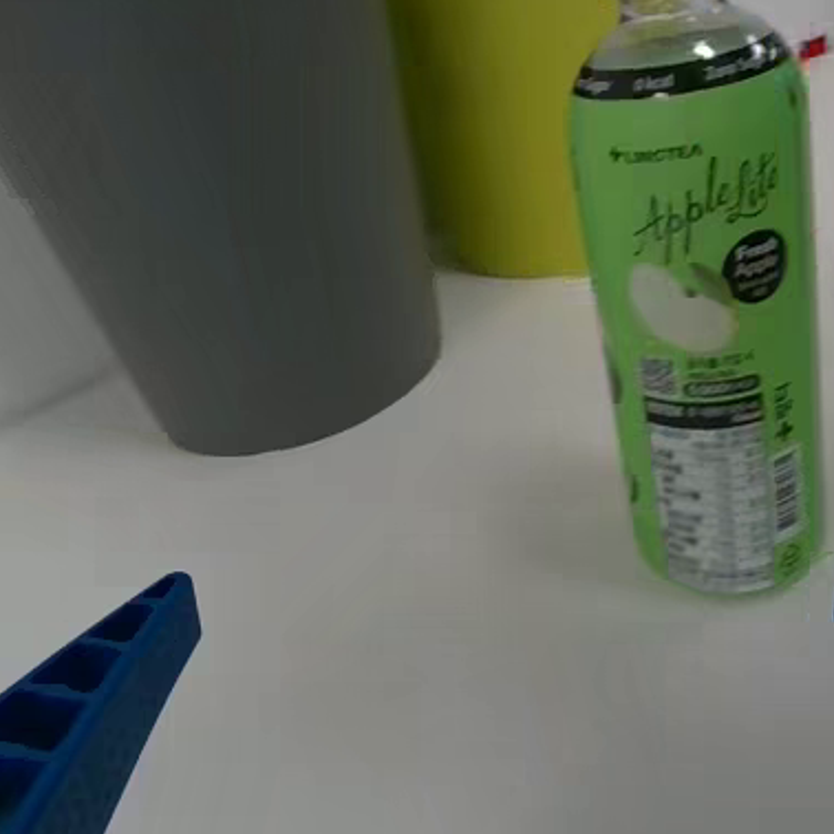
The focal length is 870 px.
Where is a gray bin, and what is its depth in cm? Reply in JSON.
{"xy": [223, 146], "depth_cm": 33.6}
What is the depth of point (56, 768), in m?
0.097
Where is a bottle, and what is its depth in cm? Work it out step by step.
Pixel: (691, 155)
Opposite edges: (585, 239), (810, 225)
Span in pixels = sqrt((810 - 585)^2 + (239 - 225)^2) = 225 px
Physical span: about 5.8 cm
Distance from the camera = focal length * physical span / span in pixels = 870 * 5.8 / 225 = 22.4 cm
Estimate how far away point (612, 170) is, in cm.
21.5
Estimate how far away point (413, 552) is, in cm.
32.5
